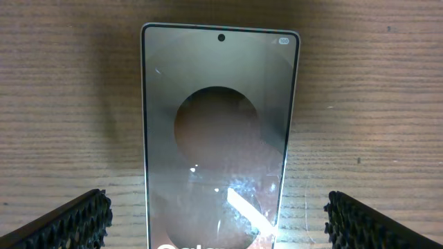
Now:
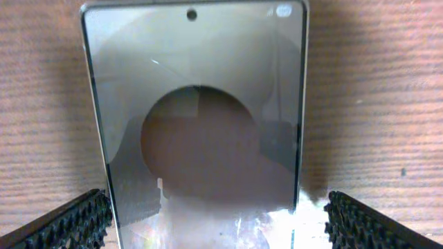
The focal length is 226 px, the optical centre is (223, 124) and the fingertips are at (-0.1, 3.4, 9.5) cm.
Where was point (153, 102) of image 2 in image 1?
[185, 97]
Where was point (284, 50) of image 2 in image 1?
[282, 68]
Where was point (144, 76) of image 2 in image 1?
[183, 77]
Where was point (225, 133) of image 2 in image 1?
[236, 122]
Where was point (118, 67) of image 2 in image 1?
[164, 70]
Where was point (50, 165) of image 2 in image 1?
[96, 140]
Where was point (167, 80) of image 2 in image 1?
[198, 81]
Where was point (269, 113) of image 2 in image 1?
[267, 109]
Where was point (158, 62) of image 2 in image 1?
[194, 68]
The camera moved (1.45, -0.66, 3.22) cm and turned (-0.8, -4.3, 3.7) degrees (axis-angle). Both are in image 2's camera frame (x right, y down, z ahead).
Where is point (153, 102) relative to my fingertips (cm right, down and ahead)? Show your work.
In image 1: (185, 97)
Lens distortion: small
Without the rotation = (185, 97) rotated by (0.8, 4.3, -3.7) degrees = (200, 96)
Shift in x = 200 - 153 = 47 px
Pixels from centre = 200 - 223 = -23 px
Depth = (focal length * move right - pixels from centre * move ahead) / shift = (226 * 1.45 - (-23) * 3.22) / 47 = (327.7 - (-74.06)) / 47 = 401.76 / 47 = 8.5 cm
Right of the camera = (x - centre x) * depth / focal length = (153 - 223) * 8.5 / 226 = -2.6 cm
Down from the camera = (y - centre y) * depth / focal length = (102 - 124) * 8.5 / 226 = -0.8 cm
From the fingertips = (right, down, depth) - fingertips = (-2.6, -0.8, 8.5) - (-0.1, 3.4, 9.5) = (-2.5, -4.2, -1.0) cm
Between the fingers? no
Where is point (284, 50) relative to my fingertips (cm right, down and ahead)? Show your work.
In image 1: (282, 68)
Lens distortion: small, but the shift is too small to rely on once the turn is undone
Estimated depth ~ 7.7 cm
Right of the camera = (x - centre x) * depth / focal length = (284 - 223) * 7.7 / 226 = 2.1 cm
Down from the camera = (y - centre y) * depth / focal length = (50 - 124) * 7.7 / 226 = -2.5 cm
From the fingertips = (right, down, depth) - fingertips = (2.1, -2.5, 7.7) - (-0.1, 3.4, 9.5) = (2.2, -5.9, -1.8) cm
Between the fingers? no
